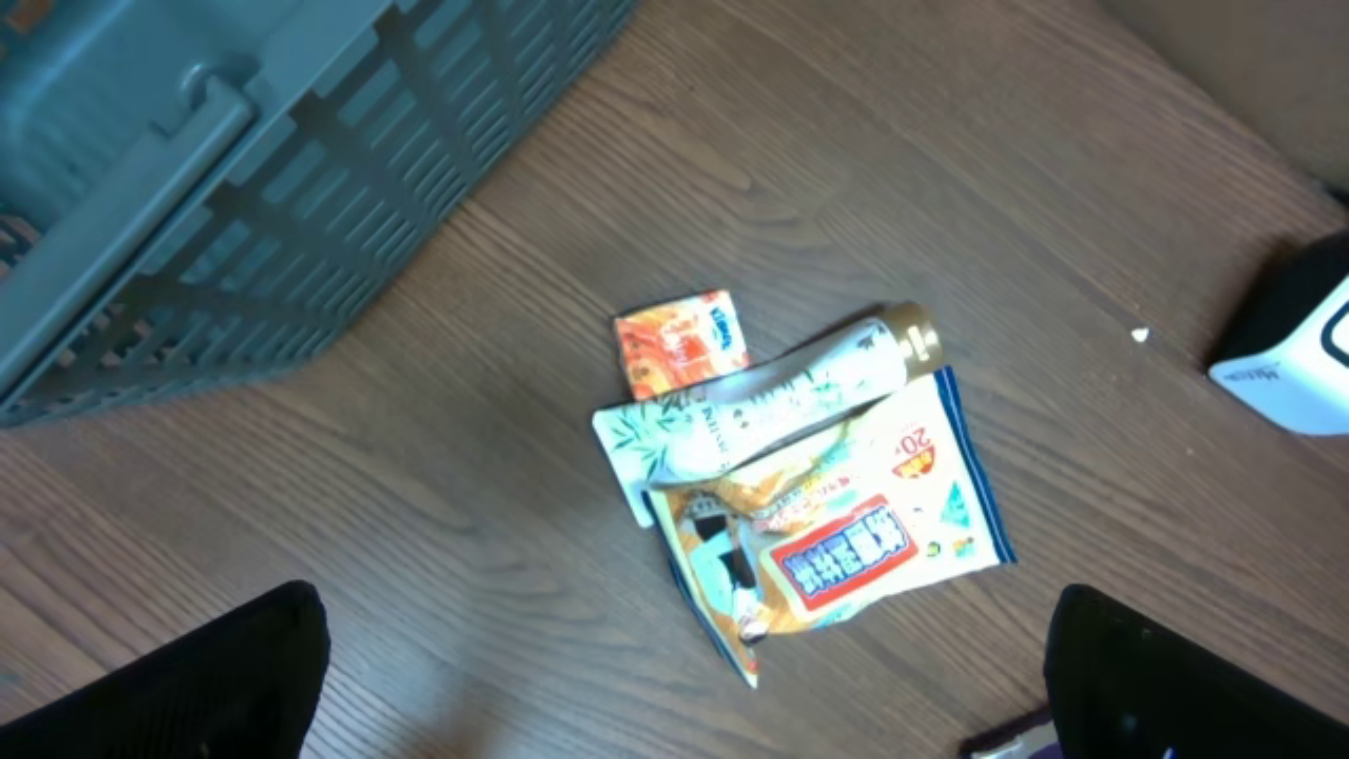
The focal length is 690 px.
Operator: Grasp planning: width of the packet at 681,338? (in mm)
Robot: About 51 millimetres
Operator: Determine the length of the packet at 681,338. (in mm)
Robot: About 73 millimetres
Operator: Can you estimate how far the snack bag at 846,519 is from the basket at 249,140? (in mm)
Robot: About 352 millimetres
